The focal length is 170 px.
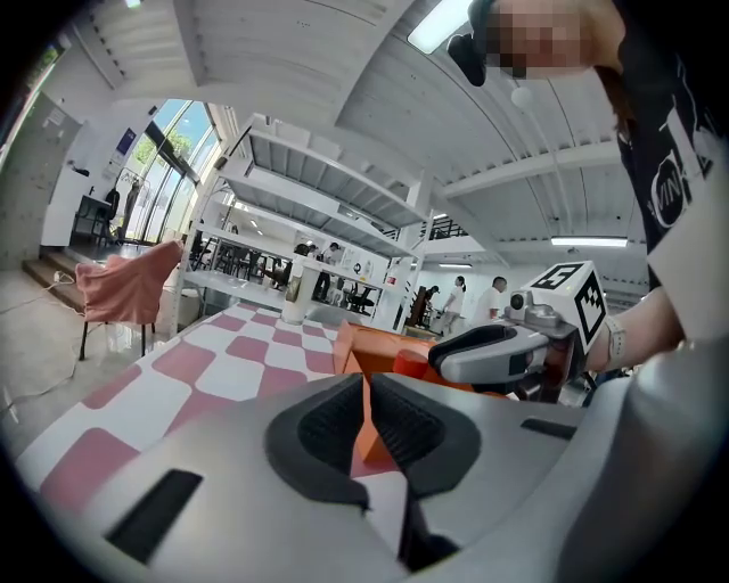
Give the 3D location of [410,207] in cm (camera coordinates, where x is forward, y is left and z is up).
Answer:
(162.8, -46.2, 84.8)

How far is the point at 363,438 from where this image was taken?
13.0 cm

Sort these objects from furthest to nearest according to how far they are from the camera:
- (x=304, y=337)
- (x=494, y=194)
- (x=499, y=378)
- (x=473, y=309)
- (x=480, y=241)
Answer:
(x=473, y=309) → (x=480, y=241) → (x=494, y=194) → (x=304, y=337) → (x=499, y=378)

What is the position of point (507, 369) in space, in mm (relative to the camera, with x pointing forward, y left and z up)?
(108, -114, -64)

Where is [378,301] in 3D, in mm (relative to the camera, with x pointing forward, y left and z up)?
(2307, -180, -143)

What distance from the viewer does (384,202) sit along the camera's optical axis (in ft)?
5.43

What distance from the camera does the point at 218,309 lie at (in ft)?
4.89

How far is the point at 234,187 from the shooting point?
3.652ft

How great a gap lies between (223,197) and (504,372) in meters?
8.51

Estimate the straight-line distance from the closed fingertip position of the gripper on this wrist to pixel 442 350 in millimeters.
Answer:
102

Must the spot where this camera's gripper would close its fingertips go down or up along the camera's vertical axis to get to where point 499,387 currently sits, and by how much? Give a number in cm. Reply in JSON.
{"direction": "down", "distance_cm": 4.0}

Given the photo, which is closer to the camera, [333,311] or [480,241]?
[333,311]

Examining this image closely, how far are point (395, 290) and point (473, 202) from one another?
2261mm

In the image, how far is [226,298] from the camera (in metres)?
1.67

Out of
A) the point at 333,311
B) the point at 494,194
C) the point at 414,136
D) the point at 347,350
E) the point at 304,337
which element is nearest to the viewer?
the point at 347,350

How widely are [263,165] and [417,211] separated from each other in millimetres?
1697

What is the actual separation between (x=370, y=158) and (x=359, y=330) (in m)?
2.47

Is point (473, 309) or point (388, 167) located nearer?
point (388, 167)

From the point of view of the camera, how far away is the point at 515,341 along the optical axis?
0.12 m

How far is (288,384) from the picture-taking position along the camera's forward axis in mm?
208

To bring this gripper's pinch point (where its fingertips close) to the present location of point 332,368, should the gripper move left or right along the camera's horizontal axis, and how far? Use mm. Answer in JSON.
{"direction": "left", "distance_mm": 69}

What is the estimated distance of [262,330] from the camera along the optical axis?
0.35m

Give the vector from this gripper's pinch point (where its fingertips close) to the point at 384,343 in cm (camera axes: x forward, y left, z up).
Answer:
(20.7, -2.8, -4.7)

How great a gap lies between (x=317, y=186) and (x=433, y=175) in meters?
1.78

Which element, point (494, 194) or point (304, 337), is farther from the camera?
point (494, 194)

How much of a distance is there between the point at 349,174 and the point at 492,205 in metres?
2.52

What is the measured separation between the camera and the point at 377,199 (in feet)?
5.43
